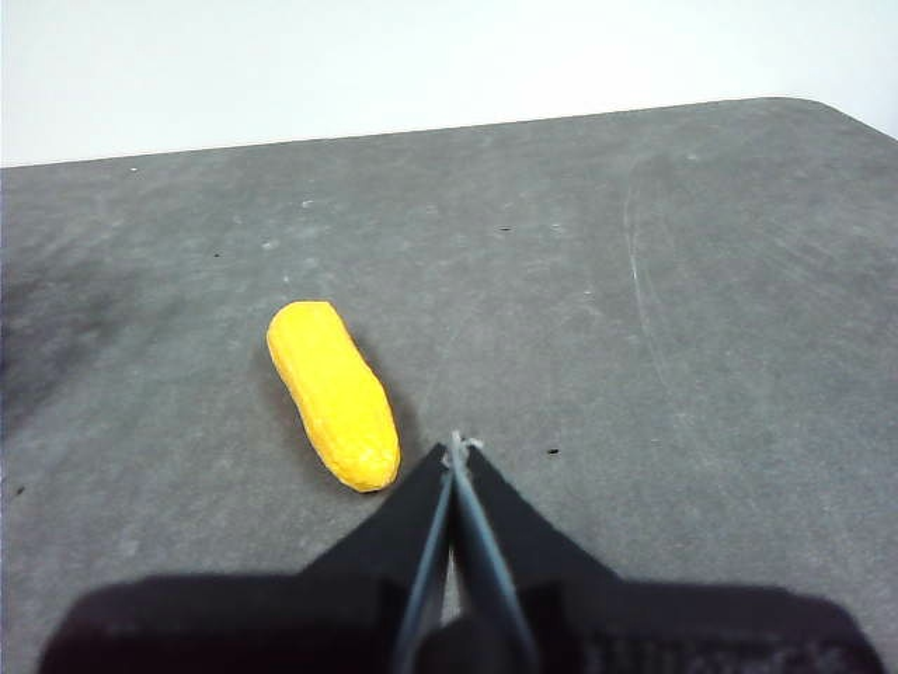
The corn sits 11.2 inches from the camera.
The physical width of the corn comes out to 1.5 inches.
